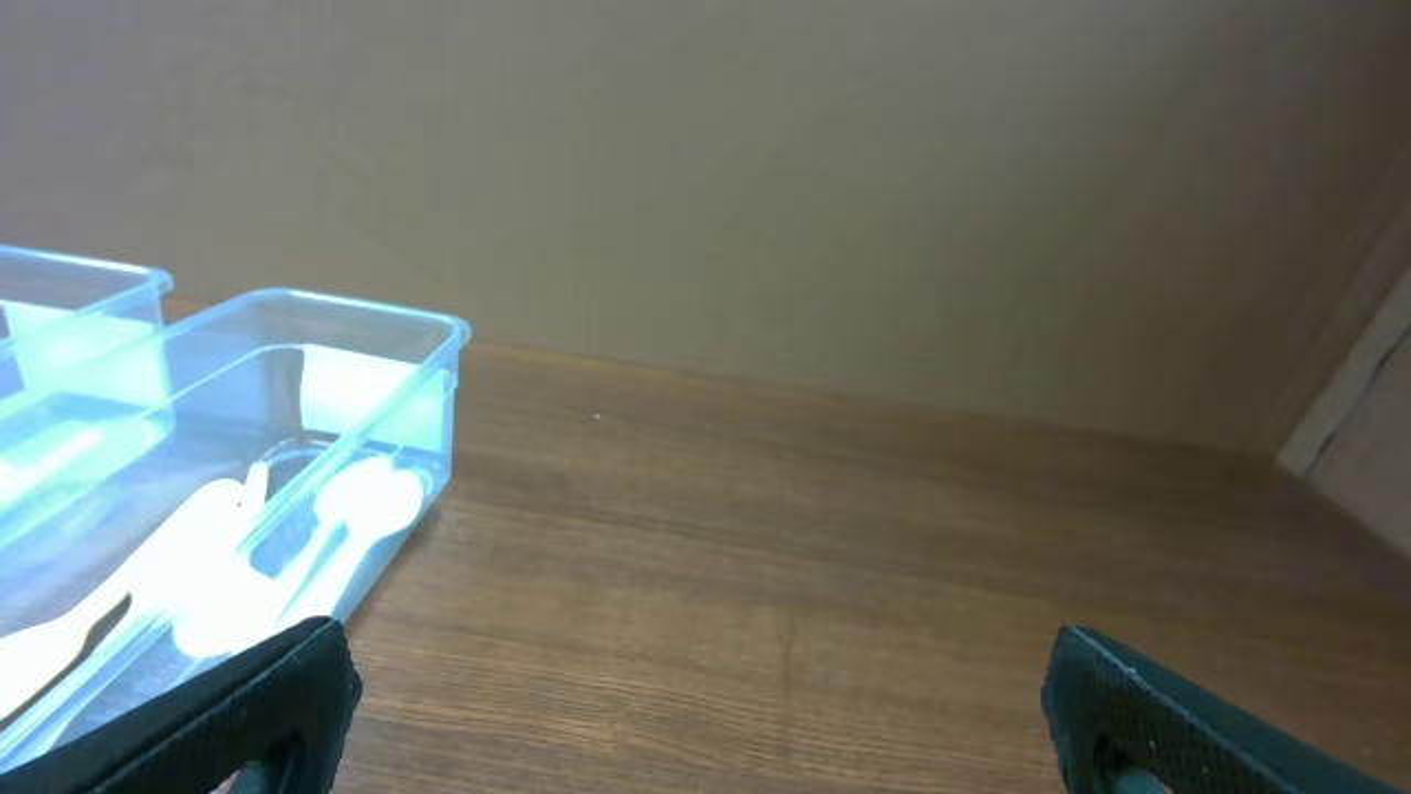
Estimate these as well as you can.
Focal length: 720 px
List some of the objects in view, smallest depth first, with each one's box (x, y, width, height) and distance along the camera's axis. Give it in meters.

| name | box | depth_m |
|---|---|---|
| white plastic spoon | [0, 479, 247, 242] | 0.294 |
| white plastic spoon | [282, 470, 144, 156] | 0.363 |
| clear plastic container | [0, 291, 470, 479] | 0.416 |
| clear plastic container | [0, 245, 172, 154] | 0.418 |

